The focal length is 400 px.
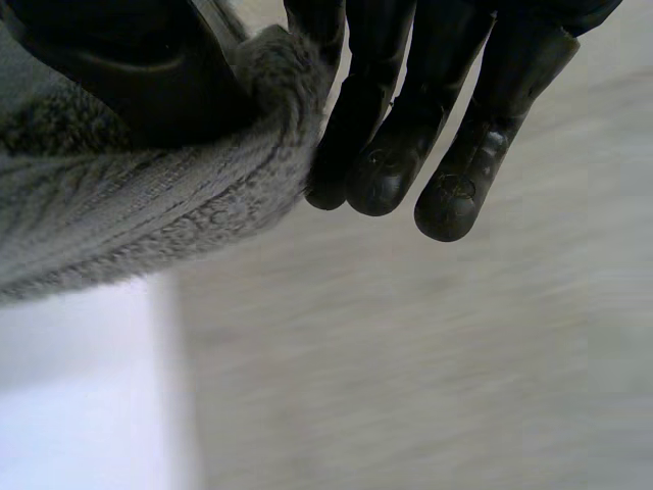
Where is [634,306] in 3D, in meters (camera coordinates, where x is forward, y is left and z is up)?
(0.487, -0.381, -0.080)

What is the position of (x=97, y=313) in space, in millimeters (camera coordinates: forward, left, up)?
(459, 259, -83)

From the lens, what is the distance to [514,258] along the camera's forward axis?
0.519 metres

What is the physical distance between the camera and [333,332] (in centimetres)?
54.2

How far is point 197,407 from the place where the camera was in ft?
1.820

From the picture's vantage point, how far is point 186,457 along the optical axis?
54.4 cm

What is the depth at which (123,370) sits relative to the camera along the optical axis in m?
0.474

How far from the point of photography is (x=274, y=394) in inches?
21.28

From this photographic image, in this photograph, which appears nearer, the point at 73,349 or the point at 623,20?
the point at 73,349

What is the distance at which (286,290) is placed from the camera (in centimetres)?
56.3

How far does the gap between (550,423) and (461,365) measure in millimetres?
119

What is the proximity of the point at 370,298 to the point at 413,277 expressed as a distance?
2.51 inches

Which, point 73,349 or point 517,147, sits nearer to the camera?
point 73,349

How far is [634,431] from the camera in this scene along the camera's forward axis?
18.26 inches

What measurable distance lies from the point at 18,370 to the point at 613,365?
25.09 inches

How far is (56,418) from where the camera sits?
0.373 meters

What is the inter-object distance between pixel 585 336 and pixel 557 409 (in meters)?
0.095

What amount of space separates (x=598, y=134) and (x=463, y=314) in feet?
0.990

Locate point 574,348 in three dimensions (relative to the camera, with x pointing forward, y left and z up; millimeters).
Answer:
(489, -309, -131)

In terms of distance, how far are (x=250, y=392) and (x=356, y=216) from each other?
282 millimetres
